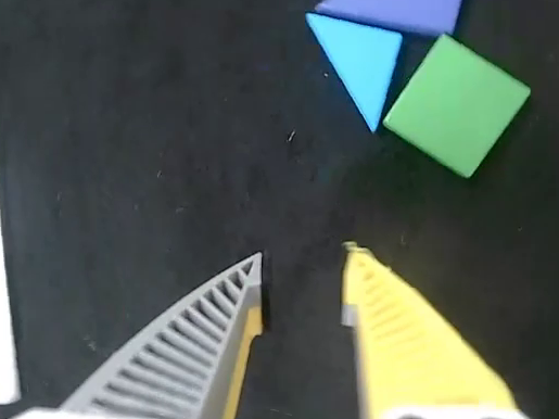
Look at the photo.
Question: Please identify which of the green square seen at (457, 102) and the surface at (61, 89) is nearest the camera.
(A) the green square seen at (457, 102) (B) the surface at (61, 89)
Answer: (A) the green square seen at (457, 102)

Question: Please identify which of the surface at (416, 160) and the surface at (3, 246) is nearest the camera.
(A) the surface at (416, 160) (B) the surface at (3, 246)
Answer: (A) the surface at (416, 160)

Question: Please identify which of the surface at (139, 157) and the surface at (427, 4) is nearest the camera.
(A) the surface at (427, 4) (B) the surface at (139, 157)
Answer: (A) the surface at (427, 4)

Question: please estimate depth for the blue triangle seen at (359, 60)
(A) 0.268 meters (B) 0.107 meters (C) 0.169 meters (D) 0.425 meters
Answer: (C) 0.169 meters

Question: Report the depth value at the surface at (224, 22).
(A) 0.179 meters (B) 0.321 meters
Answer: (A) 0.179 meters

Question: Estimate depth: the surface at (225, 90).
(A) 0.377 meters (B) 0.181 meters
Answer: (B) 0.181 meters

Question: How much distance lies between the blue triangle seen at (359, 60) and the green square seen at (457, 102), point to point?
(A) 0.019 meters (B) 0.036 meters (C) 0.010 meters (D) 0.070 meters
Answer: (B) 0.036 meters

